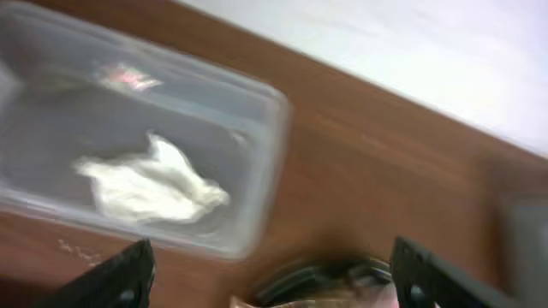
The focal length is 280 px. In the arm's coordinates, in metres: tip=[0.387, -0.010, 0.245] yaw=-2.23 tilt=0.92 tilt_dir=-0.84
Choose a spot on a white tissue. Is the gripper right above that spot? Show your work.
White tissue: at (149, 187)
Spot straight below the gripper: (222, 276)
Error right in the picture ~ -0.089 m
Error up in the picture ~ 0.085 m
Picture right, in the arm's axes = (cos(yaw), sin(yaw)) = (cos(-2.23), sin(-2.23)) = (-0.612, -0.790)
Picture up, in the arm's axes = (-sin(yaw), cos(yaw)) = (0.790, -0.612)
Move = error right * picture right + error up * picture up = -0.089 * (-0.612, -0.790) + 0.085 * (0.790, -0.612) = (0.122, 0.018) m
Goal = tip + move = (0.387, -0.010) + (0.122, 0.018) = (0.509, 0.008) m
Length of the move = sqrt(0.122**2 + 0.018**2) = 0.123 m
Lined up (within 0.02 m)? 0.123 >= 0.02, so no
